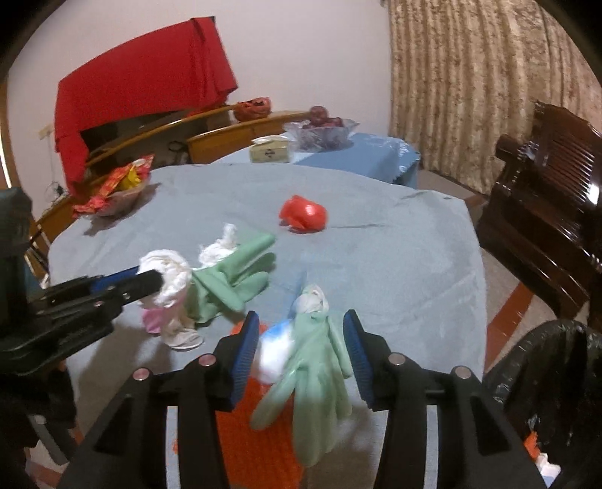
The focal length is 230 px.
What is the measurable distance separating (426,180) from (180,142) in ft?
6.555

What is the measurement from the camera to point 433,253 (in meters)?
0.276

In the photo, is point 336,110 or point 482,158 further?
point 336,110

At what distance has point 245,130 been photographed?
1210 millimetres

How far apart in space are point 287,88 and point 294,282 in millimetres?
1849

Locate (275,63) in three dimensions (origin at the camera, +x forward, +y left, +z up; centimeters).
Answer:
(132.2, 20.2, 149.4)

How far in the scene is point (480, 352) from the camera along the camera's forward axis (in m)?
0.143

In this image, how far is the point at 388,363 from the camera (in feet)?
0.236

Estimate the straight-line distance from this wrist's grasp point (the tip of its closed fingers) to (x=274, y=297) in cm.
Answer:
12.8

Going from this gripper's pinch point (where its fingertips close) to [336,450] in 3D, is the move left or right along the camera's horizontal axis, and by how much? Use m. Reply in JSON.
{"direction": "right", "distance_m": 0.025}

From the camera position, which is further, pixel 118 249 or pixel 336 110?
pixel 336 110

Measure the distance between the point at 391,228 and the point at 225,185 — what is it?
40.7 centimetres

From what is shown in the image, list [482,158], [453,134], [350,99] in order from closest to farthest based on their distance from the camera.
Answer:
[482,158] → [453,134] → [350,99]

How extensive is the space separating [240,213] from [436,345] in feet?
1.213

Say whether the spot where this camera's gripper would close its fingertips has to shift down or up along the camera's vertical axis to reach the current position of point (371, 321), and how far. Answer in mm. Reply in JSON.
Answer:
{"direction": "down", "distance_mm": 27}

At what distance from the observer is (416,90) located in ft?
5.282

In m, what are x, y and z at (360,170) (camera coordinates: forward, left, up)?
(0.552, -0.152, 0.222)

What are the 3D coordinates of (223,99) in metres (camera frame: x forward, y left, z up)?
(1.111, 0.470, 0.951)

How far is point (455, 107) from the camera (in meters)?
1.369

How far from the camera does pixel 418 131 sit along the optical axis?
6.090 feet

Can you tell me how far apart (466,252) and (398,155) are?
0.706 metres

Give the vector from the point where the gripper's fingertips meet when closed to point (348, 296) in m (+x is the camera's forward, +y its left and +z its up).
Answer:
(0.113, -0.049, -0.006)

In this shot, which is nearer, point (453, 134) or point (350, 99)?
point (453, 134)

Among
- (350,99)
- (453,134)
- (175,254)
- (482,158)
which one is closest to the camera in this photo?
(175,254)

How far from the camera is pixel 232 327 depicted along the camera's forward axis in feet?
0.741

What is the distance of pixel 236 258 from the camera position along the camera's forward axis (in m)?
0.235

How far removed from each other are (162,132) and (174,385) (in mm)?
1751
